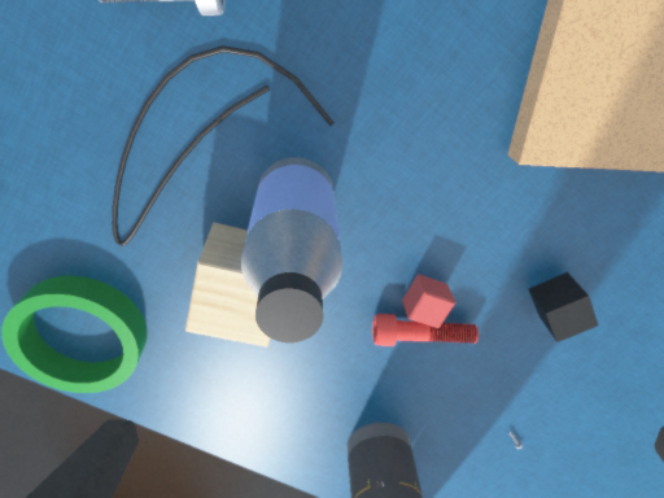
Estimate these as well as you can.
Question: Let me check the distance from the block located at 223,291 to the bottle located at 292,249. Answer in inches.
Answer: My estimate is 3.7 in.

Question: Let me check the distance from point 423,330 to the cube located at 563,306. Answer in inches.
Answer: My estimate is 4.1 in.

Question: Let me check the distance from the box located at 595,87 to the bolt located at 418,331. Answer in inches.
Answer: My estimate is 8.1 in.

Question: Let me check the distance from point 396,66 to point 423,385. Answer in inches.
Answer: My estimate is 10.9 in.

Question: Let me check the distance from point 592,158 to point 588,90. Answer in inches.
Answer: My estimate is 1.8 in.

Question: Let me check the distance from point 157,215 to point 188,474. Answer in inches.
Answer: My estimate is 61.9 in.

